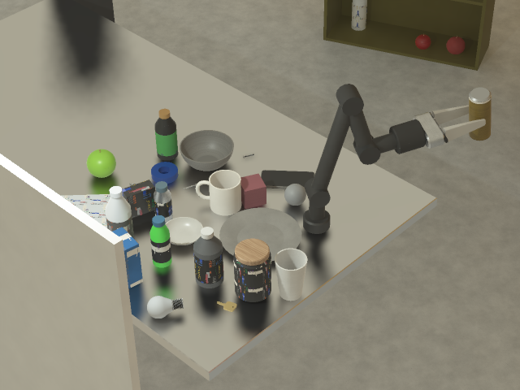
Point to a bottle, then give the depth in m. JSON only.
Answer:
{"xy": [208, 259], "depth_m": 2.657}

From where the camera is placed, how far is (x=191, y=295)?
8.856 ft

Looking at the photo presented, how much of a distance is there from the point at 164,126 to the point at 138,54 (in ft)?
1.824

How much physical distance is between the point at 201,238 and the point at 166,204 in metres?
0.248

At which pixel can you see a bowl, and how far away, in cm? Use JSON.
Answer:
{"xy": [184, 230], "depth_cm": 287.3}

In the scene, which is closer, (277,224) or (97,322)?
(97,322)

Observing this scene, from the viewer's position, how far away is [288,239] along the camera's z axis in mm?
2836

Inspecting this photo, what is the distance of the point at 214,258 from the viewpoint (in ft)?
8.728

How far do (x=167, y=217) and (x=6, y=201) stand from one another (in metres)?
0.657

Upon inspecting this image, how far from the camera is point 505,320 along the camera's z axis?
3530 mm

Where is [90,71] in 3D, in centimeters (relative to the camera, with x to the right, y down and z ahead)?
(-51.2, -37.2, 344.4)

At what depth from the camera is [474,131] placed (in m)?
2.780

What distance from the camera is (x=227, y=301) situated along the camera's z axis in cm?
267.6

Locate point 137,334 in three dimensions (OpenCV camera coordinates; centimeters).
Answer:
(-37.6, 42.9, 350.4)

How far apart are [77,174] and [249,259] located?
68.9cm

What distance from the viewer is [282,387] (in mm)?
3334

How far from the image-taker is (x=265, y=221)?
289.3cm

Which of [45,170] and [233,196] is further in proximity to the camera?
[45,170]

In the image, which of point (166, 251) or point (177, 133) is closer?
point (166, 251)
